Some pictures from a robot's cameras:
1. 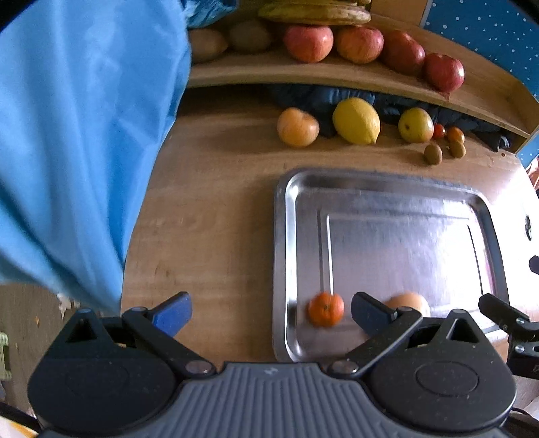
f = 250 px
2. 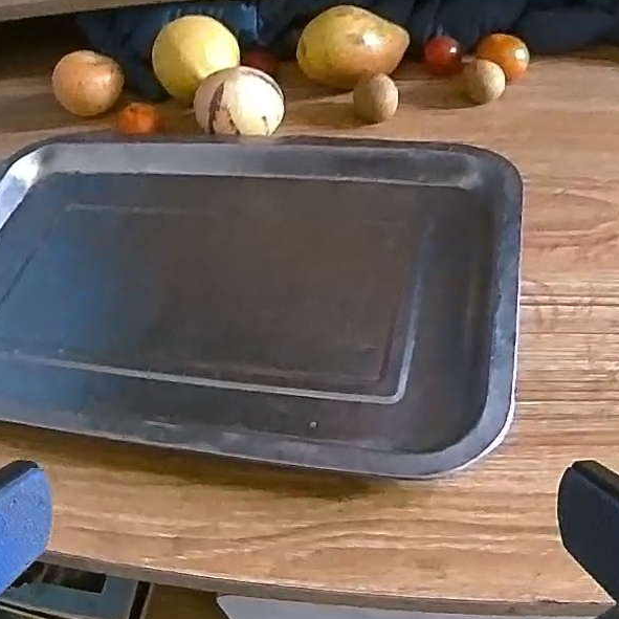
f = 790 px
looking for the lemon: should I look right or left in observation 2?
left
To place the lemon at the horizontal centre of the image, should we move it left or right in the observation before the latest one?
left
